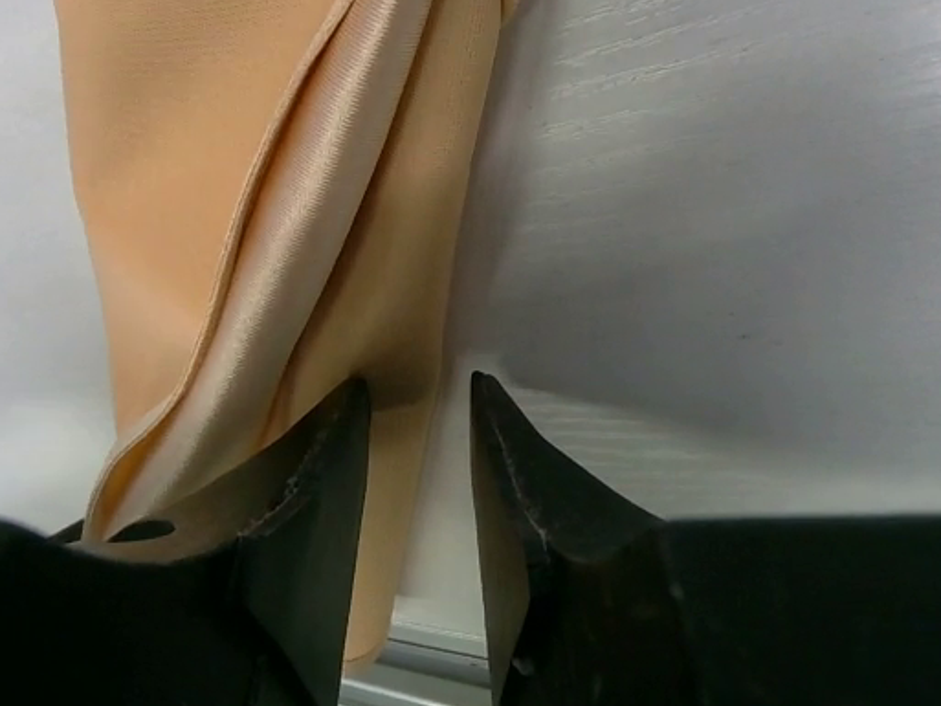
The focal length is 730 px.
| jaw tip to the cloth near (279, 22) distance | 3 in |
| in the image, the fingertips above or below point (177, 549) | above |
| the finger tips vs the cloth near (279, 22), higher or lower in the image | lower |
